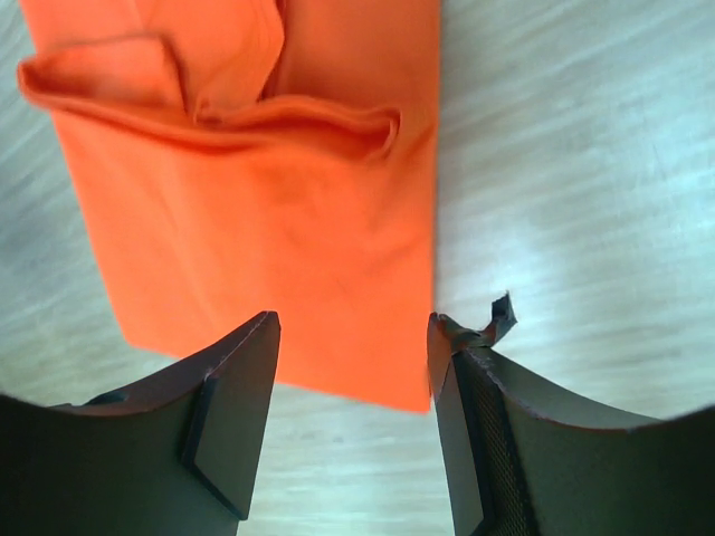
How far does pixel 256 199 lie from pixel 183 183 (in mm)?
43

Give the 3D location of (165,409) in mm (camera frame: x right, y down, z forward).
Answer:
(-28, 21, 64)

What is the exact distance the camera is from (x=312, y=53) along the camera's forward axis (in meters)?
0.20

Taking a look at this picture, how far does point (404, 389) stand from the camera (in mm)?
250

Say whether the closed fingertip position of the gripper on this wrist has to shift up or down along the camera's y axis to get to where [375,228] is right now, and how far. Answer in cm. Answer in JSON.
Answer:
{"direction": "up", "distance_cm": 3.7}

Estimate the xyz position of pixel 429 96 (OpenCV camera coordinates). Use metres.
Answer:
(0.031, -0.075, 0.190)

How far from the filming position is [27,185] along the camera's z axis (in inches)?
12.53

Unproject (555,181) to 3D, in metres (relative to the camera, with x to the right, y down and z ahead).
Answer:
(0.088, -0.038, 0.195)

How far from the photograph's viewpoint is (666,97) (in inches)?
6.63

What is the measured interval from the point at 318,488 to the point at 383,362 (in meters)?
0.16

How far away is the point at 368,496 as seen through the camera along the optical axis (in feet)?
1.08

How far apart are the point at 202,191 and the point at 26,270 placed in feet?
0.76

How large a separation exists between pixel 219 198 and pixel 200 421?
18.1 centimetres

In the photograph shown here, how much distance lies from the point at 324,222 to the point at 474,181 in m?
0.08

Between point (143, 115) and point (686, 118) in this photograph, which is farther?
point (143, 115)

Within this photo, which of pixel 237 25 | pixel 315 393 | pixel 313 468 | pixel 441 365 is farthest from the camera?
pixel 313 468

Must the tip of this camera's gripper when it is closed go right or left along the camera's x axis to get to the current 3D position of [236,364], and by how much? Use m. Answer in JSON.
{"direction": "left", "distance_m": 0.024}

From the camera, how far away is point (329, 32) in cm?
19.6

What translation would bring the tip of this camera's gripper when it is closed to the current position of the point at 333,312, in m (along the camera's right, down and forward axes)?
(-0.012, 0.007, 0.095)

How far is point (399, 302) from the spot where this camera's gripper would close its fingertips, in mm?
84

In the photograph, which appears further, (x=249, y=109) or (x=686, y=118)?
(x=249, y=109)

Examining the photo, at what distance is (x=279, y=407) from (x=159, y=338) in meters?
0.10

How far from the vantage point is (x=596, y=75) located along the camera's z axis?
17.3 centimetres

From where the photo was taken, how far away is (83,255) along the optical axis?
1.078ft

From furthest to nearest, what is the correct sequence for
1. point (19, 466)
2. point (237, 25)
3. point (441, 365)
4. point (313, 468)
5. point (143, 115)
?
point (313, 468), point (143, 115), point (237, 25), point (441, 365), point (19, 466)

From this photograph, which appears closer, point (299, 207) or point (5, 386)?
point (299, 207)

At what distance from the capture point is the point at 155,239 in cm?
27.1
